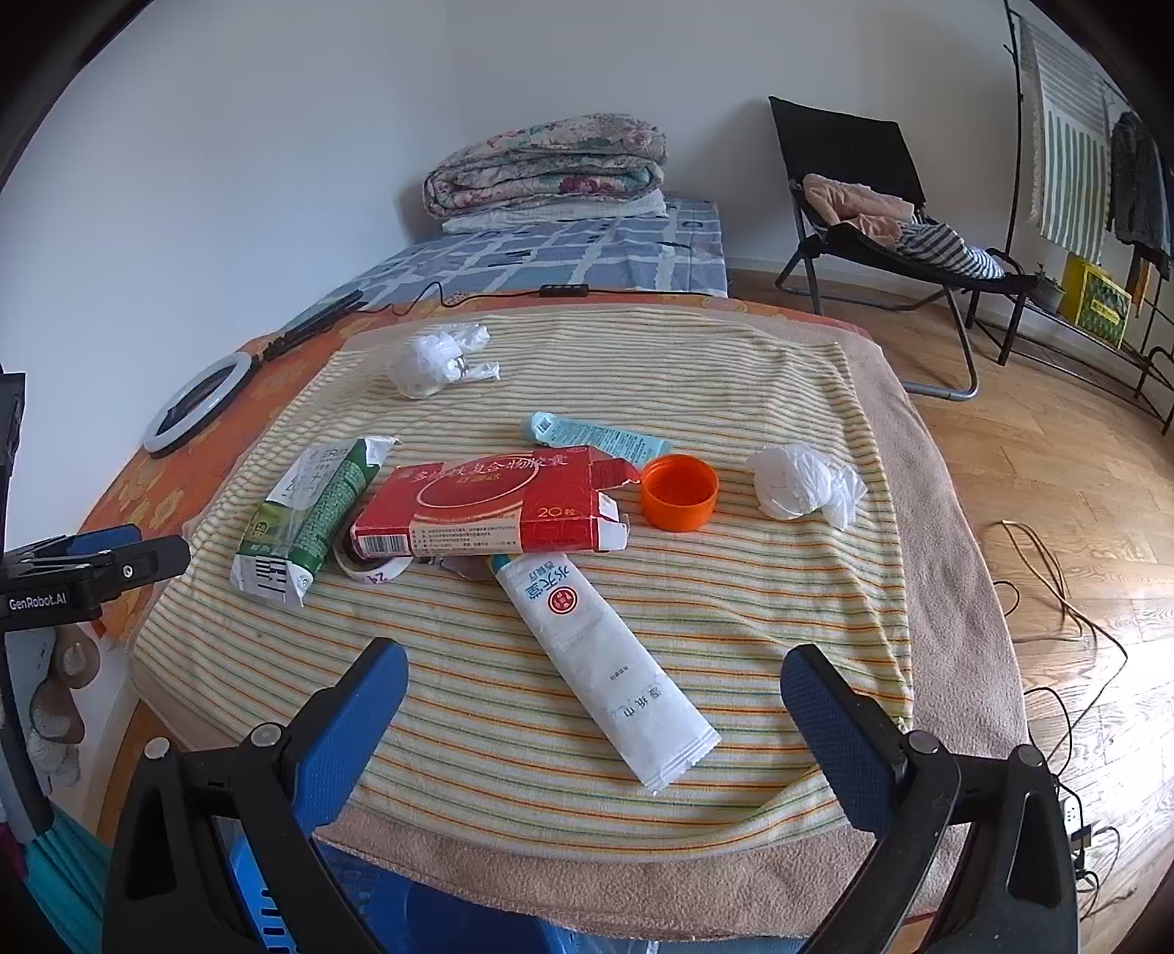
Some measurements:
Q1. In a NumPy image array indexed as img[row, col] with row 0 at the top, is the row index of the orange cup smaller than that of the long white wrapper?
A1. yes

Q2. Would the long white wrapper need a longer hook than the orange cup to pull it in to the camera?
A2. no

